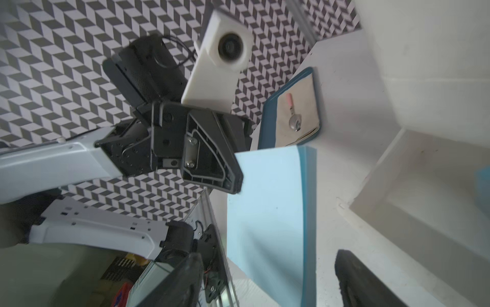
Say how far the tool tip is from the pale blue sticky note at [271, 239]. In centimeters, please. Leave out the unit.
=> 1.2
